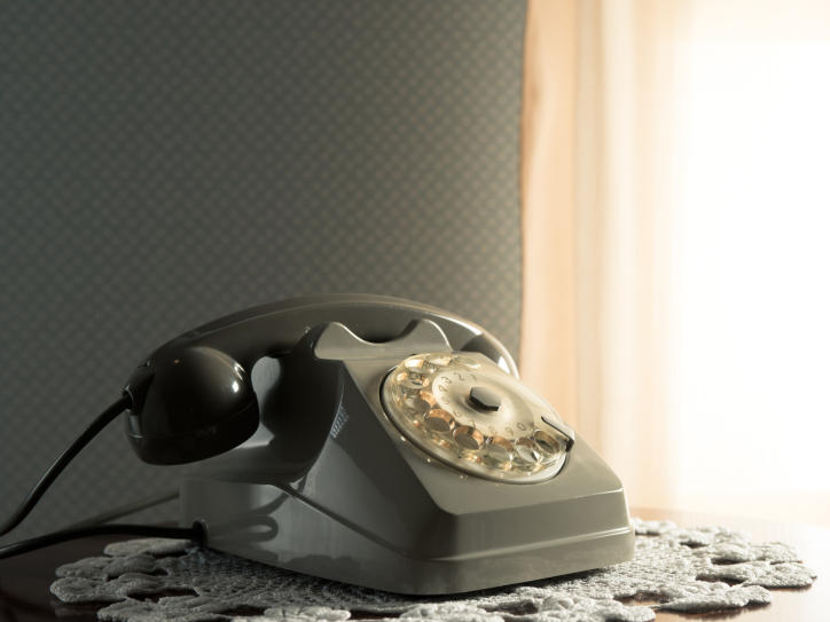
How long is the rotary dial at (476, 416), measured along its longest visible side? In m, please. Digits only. 0.080
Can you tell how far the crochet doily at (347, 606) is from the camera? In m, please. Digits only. 0.591
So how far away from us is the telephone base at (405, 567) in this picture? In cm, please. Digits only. 58.8
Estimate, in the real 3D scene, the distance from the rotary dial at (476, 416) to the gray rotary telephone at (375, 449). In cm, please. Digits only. 5.7
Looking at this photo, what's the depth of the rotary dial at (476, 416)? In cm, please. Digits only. 65.8
